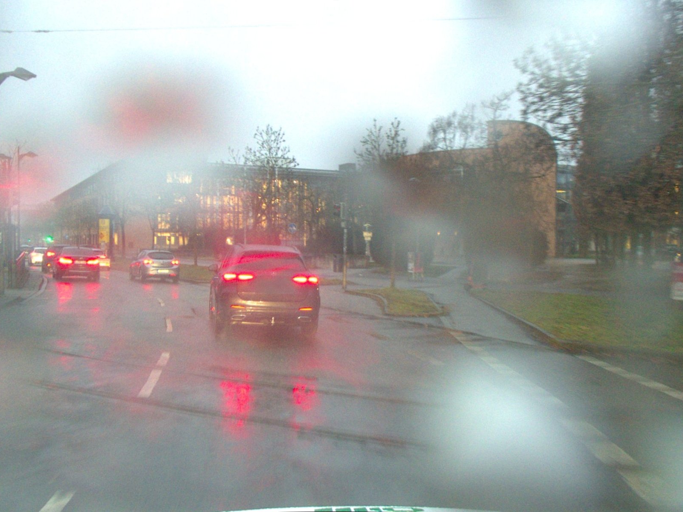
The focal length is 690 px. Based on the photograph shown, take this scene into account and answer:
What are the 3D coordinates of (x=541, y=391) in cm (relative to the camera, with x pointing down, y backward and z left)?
(137, -736, -213)

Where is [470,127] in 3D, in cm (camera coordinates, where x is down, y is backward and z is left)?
(-685, -3874, -723)

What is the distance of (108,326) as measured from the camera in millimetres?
13236

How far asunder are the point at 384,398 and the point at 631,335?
6.67 metres

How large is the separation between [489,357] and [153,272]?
78.2ft

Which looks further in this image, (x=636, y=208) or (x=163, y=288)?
(x=163, y=288)

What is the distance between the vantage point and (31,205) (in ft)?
61.1

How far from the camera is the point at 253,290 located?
1142 cm

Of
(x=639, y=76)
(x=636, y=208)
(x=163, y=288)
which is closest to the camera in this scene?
(x=639, y=76)

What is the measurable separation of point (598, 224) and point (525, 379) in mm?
17807

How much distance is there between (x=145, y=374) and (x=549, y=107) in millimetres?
9177

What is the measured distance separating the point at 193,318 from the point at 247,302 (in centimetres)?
91

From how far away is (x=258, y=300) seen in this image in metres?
11.4

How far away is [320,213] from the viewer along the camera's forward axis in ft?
37.8

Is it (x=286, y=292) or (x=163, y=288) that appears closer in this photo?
(x=286, y=292)

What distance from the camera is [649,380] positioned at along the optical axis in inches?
326

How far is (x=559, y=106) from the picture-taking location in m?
13.3

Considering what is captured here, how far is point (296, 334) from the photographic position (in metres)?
11.5

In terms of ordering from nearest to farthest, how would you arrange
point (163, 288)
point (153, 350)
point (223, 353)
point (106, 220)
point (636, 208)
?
point (153, 350) < point (223, 353) < point (636, 208) < point (163, 288) < point (106, 220)

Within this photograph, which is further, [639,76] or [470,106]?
[470,106]

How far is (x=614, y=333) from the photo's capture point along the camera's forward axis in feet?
39.8

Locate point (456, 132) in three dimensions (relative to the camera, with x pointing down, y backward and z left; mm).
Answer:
(-6783, -39802, -6608)

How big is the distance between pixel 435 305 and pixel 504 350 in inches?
303
